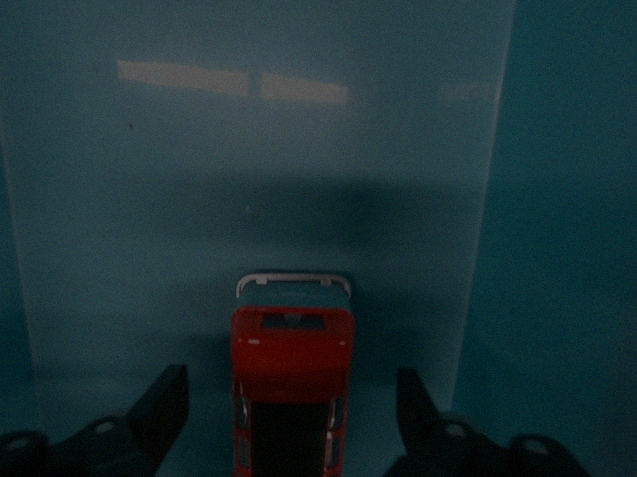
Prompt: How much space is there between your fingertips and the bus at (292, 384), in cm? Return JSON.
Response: {"answer_cm": 3.0}

